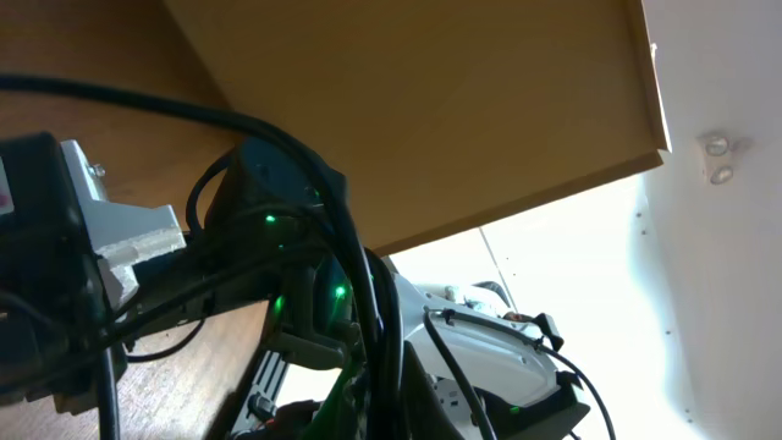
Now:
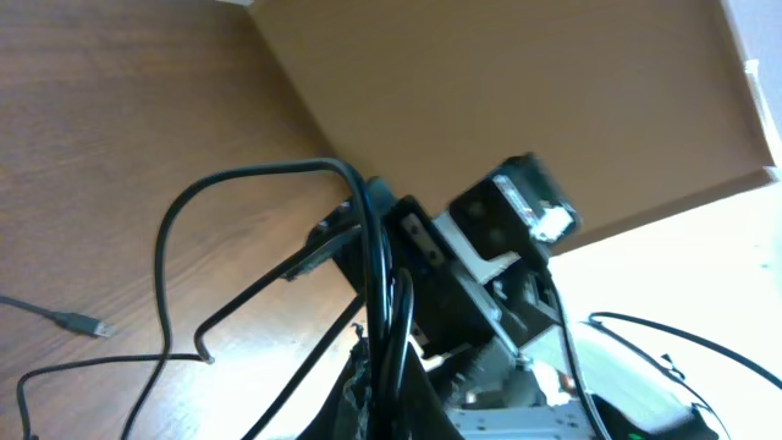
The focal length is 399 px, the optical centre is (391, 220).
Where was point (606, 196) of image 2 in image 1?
[517, 171]
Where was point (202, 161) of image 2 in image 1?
[31, 115]
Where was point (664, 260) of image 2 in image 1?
[567, 227]
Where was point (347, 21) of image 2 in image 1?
out of view
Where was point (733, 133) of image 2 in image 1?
[634, 116]
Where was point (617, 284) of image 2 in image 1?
[526, 248]
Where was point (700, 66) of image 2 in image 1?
[611, 45]
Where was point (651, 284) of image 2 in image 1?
[555, 248]
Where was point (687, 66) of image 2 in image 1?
[599, 44]
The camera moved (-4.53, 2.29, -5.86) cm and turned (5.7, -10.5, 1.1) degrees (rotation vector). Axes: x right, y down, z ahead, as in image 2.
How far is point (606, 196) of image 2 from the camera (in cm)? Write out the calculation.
Same point in image 1: (517, 171)
Lens distortion: small
Without the rotation = (517, 171) rotated by (-5.7, 10.5, -1.1) degrees = (601, 205)
Shift in y = 205 - 196 = 9 px, too small to triangulate
Depth ~ 83.8 cm
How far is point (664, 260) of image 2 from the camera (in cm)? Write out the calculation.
Same point in image 1: (567, 227)
Lens distortion: small
Without the rotation = (567, 227) rotated by (-5.7, 10.5, -1.1) degrees = (665, 265)
Shift in y = 265 - 260 = 5 px, too small to triangulate
Depth ~ 262.7 cm
